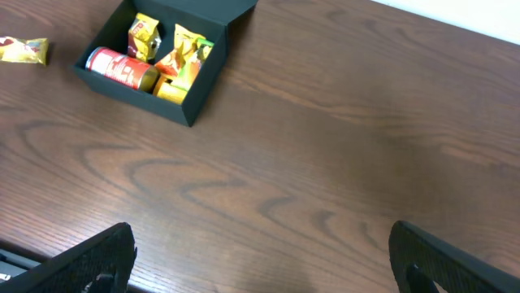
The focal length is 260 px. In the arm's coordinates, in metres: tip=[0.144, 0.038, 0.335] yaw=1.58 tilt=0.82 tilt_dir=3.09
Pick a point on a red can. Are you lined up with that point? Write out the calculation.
Red can: at (119, 67)
Spot straight below the gripper: (241, 251)
Offset right in the image: about -0.212 m
Offset up in the image: about 0.279 m
Image right, in the arm's axes = (cos(yaw), sin(yaw)) = (cos(1.58), sin(1.58)) = (-0.009, 1.000)
Image up, in the arm's axes = (-sin(yaw), cos(yaw)) = (-1.000, -0.009)
Move = offset right * image right + offset up * image up = -0.212 * (-0.009, 1.000) + 0.279 * (-1.000, -0.009) = (-0.277, -0.215) m
Goal = tip + move = (0.144, 0.038) + (-0.277, -0.215) = (-0.133, -0.177) m
Length of the move = sqrt((-0.277)^2 + (-0.215)^2) = 0.351 m
Lined up (within 0.02 m)? 0.351 >= 0.02, so no
